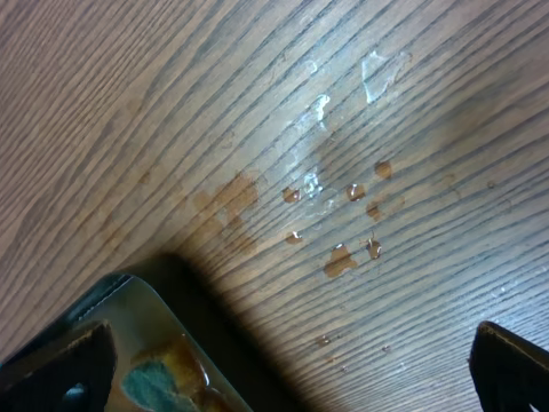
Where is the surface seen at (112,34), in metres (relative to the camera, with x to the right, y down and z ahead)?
(-0.093, -0.099, 0.217)

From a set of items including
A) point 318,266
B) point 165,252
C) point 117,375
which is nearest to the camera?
point 318,266

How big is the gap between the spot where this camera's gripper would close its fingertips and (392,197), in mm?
122

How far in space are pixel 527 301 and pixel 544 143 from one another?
0.08 metres

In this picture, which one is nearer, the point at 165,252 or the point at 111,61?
the point at 111,61

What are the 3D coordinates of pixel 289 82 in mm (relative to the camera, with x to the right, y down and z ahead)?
(8, -64, 194)

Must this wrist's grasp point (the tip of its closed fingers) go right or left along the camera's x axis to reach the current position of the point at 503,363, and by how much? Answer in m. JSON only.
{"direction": "right", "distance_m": 0.046}

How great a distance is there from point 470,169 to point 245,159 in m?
0.12

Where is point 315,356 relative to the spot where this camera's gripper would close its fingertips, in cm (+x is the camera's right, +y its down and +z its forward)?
(2.2, 6.4, 14.6)

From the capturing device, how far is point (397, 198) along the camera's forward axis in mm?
194

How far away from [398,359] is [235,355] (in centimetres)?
10.1

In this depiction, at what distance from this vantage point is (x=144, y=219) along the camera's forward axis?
0.820 ft

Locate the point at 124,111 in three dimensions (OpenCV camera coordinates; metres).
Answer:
(-0.092, -0.058, 0.230)

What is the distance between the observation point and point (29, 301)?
312mm

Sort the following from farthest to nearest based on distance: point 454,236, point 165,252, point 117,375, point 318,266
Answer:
point 117,375 > point 165,252 > point 318,266 > point 454,236

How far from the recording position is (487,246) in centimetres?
18.7

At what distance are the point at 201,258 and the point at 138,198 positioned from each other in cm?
5.7

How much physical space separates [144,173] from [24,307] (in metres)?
0.18

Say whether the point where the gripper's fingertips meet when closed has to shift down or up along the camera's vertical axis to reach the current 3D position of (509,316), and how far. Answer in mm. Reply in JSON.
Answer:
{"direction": "down", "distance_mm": 25}

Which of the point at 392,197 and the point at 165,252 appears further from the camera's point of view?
the point at 165,252

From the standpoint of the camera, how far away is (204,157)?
22.2cm

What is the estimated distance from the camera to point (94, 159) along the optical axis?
248 mm

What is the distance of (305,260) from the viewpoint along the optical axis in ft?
0.73

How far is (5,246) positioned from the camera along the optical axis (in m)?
0.30

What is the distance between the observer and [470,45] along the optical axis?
0.16 meters

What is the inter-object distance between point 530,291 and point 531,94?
0.329ft

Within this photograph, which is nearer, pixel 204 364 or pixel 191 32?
pixel 191 32
